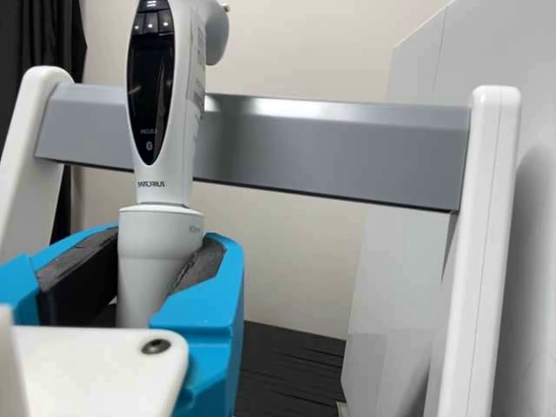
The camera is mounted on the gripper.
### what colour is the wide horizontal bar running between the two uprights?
grey

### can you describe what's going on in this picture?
a gripper with bright blue fingers and dark pads is holding a white electronic pipette upright. behind it is a stand with two white uprights and a wide grey crossbar, in front of a plain pale wall. there's a dark curtain-like area on the left and a big white panel on the right.

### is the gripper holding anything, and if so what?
yes, it's holding a white electronic pipette with a dark display panel.

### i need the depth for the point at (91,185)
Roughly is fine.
1002mm

